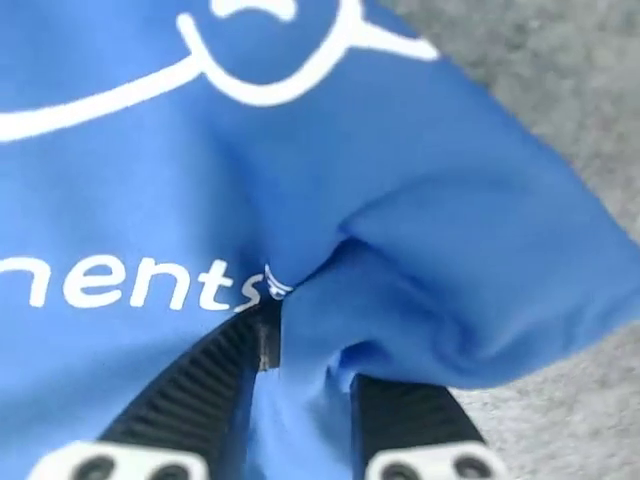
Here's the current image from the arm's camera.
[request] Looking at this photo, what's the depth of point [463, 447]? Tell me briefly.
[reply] About 0.077 metres.
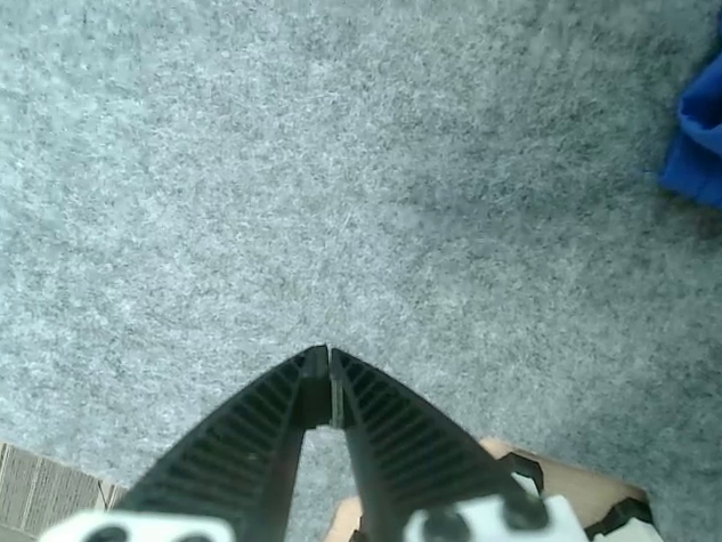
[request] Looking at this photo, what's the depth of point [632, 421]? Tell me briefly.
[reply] About 0.204 metres.
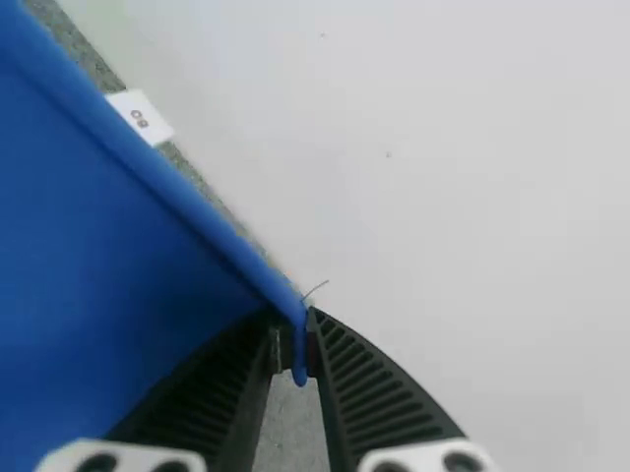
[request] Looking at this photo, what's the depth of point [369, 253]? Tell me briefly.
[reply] About 0.338 metres.
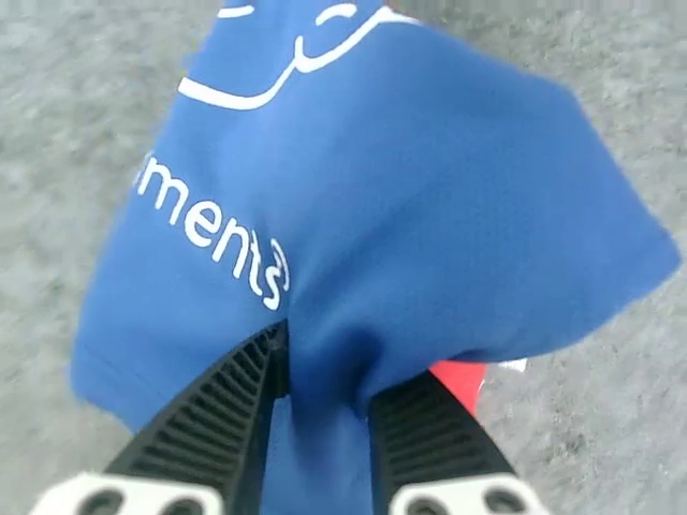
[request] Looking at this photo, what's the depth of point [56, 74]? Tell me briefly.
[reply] About 0.242 metres.
